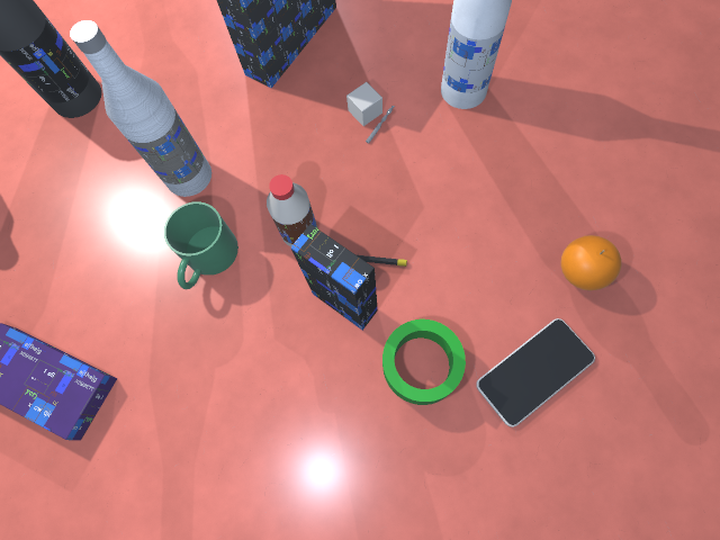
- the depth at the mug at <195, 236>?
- 78.0 centimetres
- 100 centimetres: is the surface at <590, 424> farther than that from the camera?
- nope
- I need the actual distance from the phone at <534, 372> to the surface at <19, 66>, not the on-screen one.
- 86.7 centimetres
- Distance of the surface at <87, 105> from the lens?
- 86.3 centimetres
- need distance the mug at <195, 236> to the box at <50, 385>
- 28.0 centimetres
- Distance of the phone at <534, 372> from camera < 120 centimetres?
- yep
